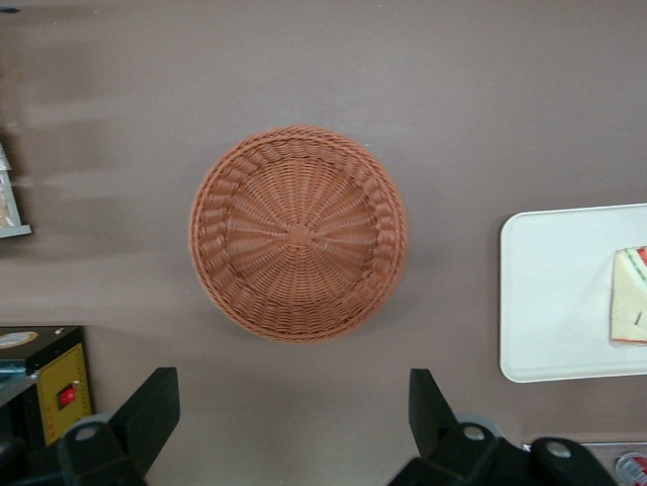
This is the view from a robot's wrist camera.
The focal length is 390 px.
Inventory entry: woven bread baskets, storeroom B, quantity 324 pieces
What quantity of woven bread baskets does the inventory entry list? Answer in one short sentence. The entry lists 324 pieces.
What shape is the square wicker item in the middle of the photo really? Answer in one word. Round
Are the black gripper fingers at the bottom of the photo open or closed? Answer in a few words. They are open.
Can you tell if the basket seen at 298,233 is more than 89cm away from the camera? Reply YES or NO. NO.
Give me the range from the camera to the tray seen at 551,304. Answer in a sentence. The camera sees the tray seen at 551,304 at a depth of 59.3cm.
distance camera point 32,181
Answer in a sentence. In this image, the depth of point 32,181 is roughly 57.1cm.
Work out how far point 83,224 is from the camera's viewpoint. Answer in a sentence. Point 83,224 sits 58.1cm from the camera.
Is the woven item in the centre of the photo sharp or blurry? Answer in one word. Sharp
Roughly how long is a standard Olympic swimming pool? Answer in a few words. About 50 metres
